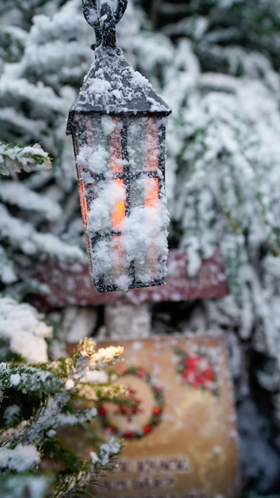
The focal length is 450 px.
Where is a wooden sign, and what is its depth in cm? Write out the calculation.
Position in the image: (175, 286)
Endpoints: (35, 278), (225, 279)
Span in pixels = sqrt((225 - 35)**2 + (279 - 278)**2) = 190 px
Actual span ~ 34.2 cm
Depth = focal length * actual span / span in pixels = 450 * 34.2 / 190 = 81.0 cm
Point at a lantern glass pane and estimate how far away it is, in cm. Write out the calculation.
Position in the image: (123, 198)
Endpoints: (116, 117), (130, 287)
Span in pixels = sqrt((130 - 116)**2 + (287 - 117)**2) = 171 px
Actual span ~ 16.8 cm
Depth = focal length * actual span / span in pixels = 450 * 16.8 / 171 = 44.2 cm
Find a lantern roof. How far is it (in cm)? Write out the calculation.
Position in the image: (116, 89)
Endpoints: (83, 83), (167, 105)
Span in pixels = sqrt((167 - 83)**2 + (105 - 83)**2) = 87 px
Actual span ~ 8.3 cm
Depth = focal length * actual span / span in pixels = 450 * 8.3 / 87 = 42.9 cm
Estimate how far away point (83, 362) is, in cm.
45.4
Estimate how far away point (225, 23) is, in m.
1.09
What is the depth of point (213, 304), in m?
0.90
